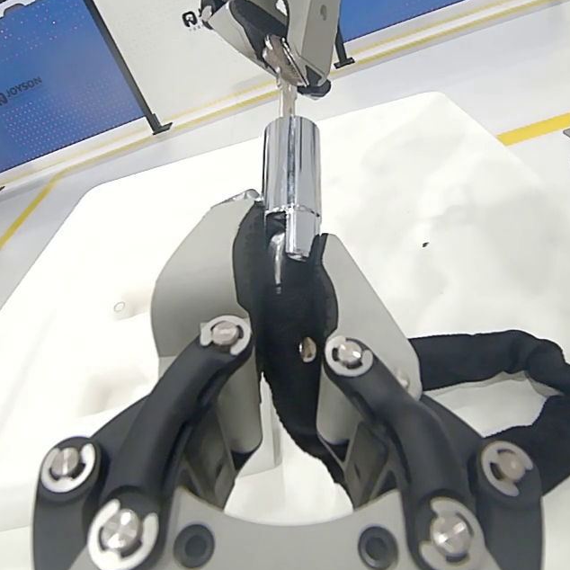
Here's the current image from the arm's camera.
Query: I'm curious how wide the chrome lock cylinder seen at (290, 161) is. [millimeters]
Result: 17 millimeters.
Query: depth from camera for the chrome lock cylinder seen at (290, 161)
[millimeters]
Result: 131 millimeters.
